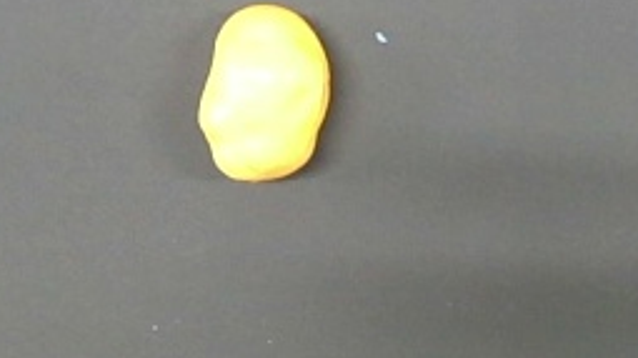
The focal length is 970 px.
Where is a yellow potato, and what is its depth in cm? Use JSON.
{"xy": [266, 93], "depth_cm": 49.7}
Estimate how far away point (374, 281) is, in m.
0.56
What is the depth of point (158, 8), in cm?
54.0
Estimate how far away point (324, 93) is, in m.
0.51
